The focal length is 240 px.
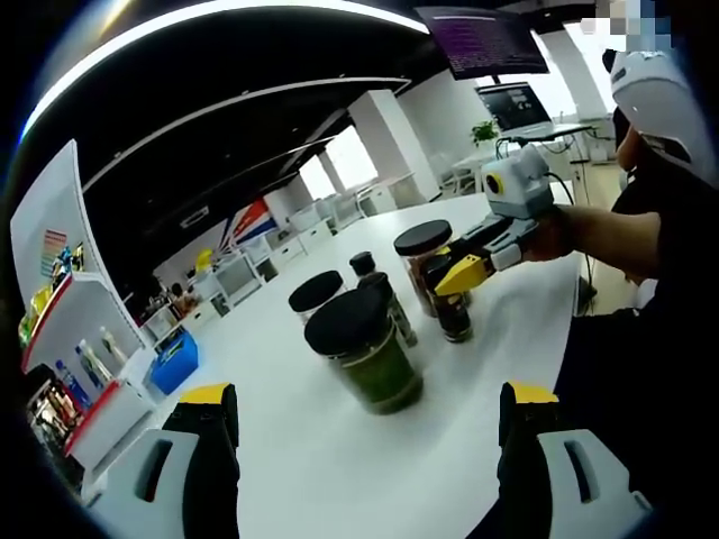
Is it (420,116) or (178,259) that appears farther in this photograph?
(178,259)

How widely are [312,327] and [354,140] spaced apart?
18.848 feet

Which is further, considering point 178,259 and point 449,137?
point 178,259

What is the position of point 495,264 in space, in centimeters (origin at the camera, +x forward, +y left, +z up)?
(21.7, -13.1, 1.0)

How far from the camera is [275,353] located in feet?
1.533

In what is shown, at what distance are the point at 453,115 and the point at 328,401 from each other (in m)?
5.256

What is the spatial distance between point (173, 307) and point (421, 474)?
2714 mm

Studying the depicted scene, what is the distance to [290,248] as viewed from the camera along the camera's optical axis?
8.226 feet

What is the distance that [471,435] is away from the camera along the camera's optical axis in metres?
0.165

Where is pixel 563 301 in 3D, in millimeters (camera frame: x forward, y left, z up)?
(230, -255, -36)

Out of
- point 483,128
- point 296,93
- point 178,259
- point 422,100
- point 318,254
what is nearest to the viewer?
point 318,254

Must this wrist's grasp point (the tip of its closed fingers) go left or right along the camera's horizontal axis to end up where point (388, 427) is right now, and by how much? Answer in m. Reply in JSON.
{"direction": "right", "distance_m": 0.024}

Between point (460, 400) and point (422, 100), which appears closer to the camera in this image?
point (460, 400)

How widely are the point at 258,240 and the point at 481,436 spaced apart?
8.277 ft

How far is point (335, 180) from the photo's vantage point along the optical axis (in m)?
5.870

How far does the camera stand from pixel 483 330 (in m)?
0.273

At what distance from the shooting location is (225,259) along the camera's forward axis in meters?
2.126

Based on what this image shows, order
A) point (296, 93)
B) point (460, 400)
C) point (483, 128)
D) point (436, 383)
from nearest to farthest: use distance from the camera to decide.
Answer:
point (460, 400) < point (436, 383) < point (483, 128) < point (296, 93)

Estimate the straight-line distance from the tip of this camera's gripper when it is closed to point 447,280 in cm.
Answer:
14.3

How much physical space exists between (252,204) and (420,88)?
5.384 m

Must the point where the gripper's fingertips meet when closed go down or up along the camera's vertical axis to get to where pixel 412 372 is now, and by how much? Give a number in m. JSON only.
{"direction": "down", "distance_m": 0.054}

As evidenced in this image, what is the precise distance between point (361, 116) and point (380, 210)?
92.18 inches

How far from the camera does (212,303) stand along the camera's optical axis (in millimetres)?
2028

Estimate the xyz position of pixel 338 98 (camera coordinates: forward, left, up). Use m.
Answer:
(3.569, 0.552, 3.324)

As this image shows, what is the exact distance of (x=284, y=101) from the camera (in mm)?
2812

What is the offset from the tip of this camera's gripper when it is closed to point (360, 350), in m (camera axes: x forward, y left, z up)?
(0.070, 0.004, -0.015)

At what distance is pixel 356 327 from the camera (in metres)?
0.192
